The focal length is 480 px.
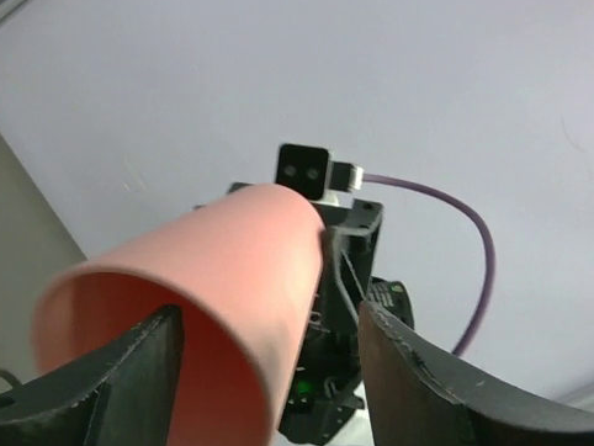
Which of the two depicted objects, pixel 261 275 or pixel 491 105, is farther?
pixel 491 105

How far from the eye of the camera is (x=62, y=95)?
2.481ft

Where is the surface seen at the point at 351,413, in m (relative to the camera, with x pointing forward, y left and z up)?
(0.405, -0.047, -0.162)

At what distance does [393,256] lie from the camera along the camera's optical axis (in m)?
0.790

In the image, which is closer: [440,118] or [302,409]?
[302,409]

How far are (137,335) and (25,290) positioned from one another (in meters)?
0.588

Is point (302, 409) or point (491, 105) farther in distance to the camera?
point (491, 105)

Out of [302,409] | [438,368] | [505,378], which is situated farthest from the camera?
[505,378]

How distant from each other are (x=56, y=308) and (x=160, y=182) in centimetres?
65.9

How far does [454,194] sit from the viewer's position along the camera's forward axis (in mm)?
764

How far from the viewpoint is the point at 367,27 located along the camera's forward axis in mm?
720

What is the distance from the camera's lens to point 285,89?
2.436 ft

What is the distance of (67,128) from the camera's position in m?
0.767

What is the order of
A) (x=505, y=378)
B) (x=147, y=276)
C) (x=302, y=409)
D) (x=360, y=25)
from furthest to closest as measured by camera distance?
(x=505, y=378), (x=360, y=25), (x=302, y=409), (x=147, y=276)

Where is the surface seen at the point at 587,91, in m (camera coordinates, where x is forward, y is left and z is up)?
(0.726, -0.415, 0.187)

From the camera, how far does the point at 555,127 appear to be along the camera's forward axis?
738mm

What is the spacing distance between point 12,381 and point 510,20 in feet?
2.613

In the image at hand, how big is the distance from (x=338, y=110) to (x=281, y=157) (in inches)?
15.50

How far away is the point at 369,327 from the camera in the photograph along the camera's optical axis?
130 millimetres

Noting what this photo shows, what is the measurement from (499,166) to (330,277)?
598 millimetres

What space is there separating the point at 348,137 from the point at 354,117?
30 millimetres

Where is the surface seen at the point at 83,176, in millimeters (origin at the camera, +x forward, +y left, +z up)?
(782, 355, 77)

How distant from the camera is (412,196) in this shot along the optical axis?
0.768 m
